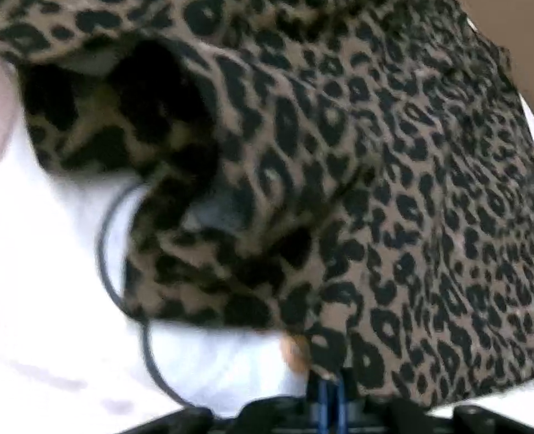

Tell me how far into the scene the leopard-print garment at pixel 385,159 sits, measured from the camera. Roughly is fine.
9 inches
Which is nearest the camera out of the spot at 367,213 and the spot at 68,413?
the spot at 68,413
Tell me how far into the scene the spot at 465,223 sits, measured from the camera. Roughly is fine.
11 inches
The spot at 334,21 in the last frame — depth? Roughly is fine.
10 inches
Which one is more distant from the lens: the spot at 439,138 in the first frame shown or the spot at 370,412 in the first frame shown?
the spot at 439,138 in the first frame shown
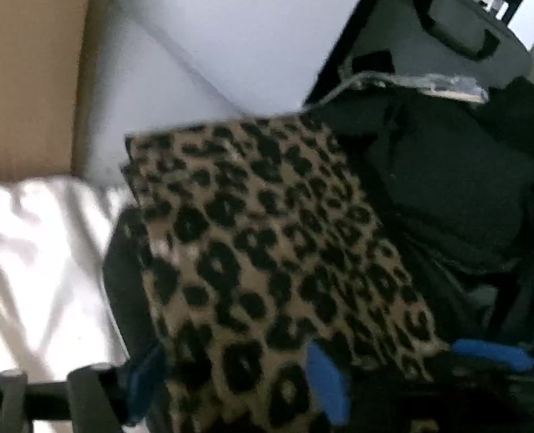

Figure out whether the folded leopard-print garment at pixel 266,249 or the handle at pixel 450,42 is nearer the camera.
the folded leopard-print garment
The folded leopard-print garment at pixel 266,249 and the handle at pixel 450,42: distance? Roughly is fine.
20 inches
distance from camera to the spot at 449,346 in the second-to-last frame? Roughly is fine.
9 inches
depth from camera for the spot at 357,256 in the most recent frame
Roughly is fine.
11 inches
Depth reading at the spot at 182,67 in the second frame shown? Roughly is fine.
11 inches
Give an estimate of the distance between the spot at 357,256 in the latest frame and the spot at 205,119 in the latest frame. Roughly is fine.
7 inches
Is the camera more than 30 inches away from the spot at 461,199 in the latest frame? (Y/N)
N
